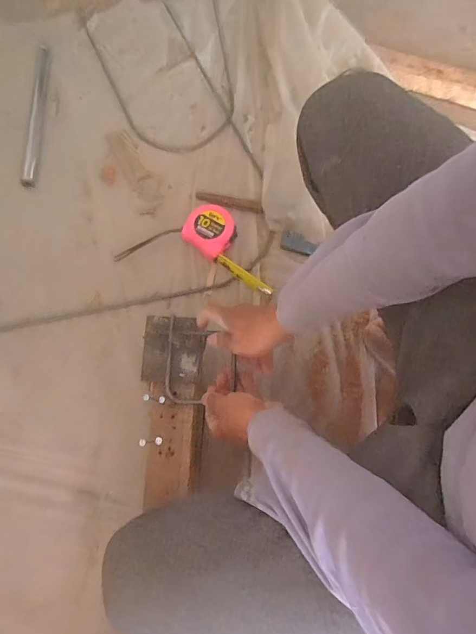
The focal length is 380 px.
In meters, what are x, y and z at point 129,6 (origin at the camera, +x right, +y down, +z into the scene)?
(-0.231, -0.664, 0.821)

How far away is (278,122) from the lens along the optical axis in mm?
735

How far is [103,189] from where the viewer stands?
28.84 inches

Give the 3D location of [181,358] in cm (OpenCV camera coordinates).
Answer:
(-7.7, 5.8, 52.6)

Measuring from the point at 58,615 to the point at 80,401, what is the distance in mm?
280

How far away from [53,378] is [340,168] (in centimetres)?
52.6

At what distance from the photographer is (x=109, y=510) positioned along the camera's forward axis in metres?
0.554

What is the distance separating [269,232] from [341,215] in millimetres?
285

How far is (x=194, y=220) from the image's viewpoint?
0.658 meters

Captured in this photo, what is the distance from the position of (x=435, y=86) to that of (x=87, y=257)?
0.774 meters

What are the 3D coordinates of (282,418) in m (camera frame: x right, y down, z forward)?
(0.048, 0.109, 0.412)

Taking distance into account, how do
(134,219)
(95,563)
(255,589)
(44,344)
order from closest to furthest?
(255,589) < (95,563) < (44,344) < (134,219)

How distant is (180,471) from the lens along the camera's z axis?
47.9 centimetres

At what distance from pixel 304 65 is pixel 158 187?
366 millimetres

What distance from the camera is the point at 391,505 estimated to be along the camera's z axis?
0.294 m

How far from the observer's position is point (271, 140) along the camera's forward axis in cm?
73.5

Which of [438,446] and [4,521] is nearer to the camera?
[438,446]

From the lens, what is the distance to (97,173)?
2.427 feet

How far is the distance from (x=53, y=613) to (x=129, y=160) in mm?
735

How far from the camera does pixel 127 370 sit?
631mm

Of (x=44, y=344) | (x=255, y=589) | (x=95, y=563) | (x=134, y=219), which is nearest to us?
(x=255, y=589)

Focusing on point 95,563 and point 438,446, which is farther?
point 95,563

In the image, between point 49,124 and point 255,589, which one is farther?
point 49,124
